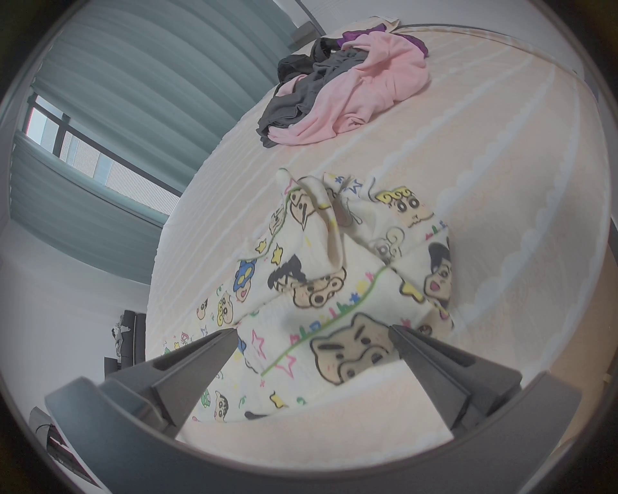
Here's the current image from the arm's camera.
**Question:** How far from the camera would you say pixel column 362, row 110 is, in cm? No need to be exact.
**Answer:** about 19 centimetres

**Question:** What's the distance to pixel column 254, row 211 from the camera position, in cm? No need to be exact.
**Answer:** about 28 centimetres

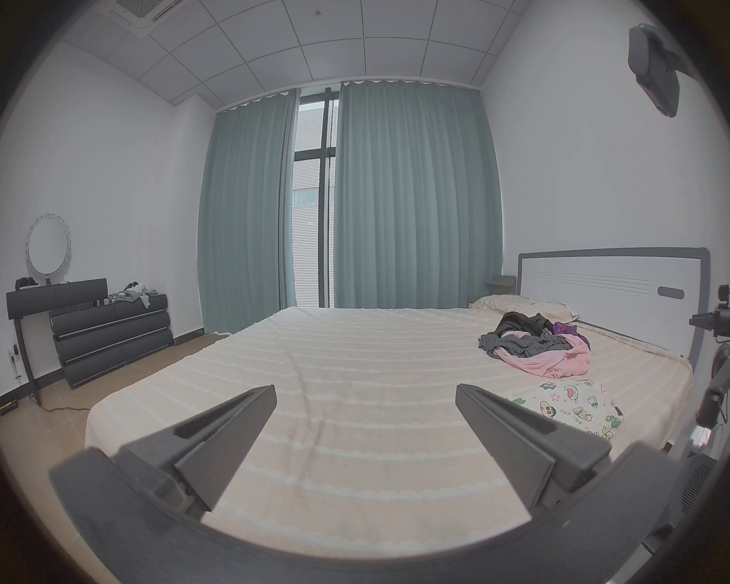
**Question:** How far from the camera would you say pixel column 412, row 233 is, in cm? No need to be exact.
**Answer:** about 174 centimetres

**Question:** What's the distance to pixel column 359, row 150 from the camera position, in cm? No need to be exact.
**Answer:** about 167 centimetres

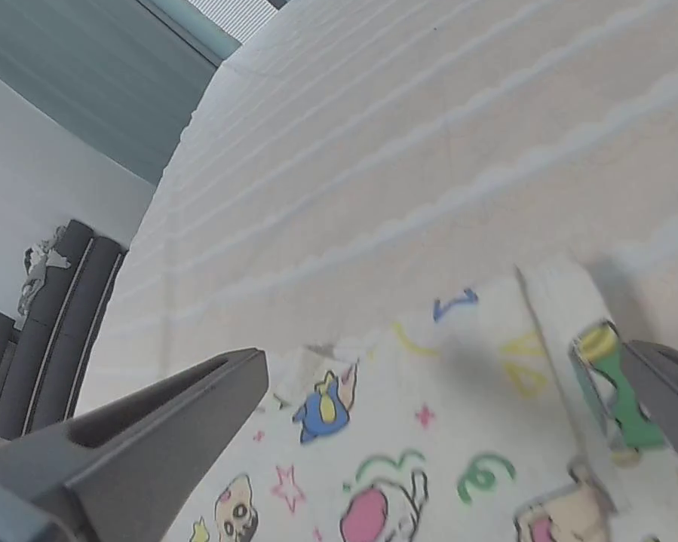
**Question:** How far from the camera would you say pixel column 147, row 163 is, in cm? No need to be exact.
**Answer:** about 231 centimetres

**Question:** What's the distance to pixel column 546, row 236 from the camera position, in cm? No need to be exact.
**Answer:** about 18 centimetres

